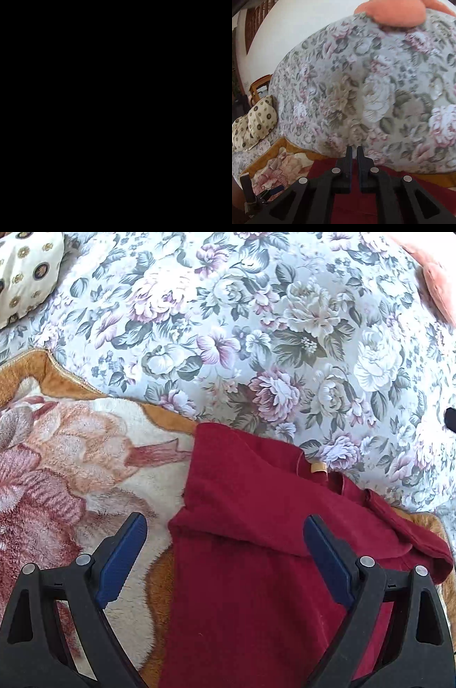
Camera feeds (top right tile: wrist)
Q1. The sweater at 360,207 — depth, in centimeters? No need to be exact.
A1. 21 cm

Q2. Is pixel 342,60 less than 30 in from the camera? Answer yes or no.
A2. yes

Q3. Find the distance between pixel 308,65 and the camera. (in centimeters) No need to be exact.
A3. 45 cm

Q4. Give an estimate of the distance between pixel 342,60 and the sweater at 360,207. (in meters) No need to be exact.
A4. 0.48 m

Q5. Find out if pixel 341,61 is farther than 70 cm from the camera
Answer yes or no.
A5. no

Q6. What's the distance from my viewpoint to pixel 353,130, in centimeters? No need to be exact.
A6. 37 cm

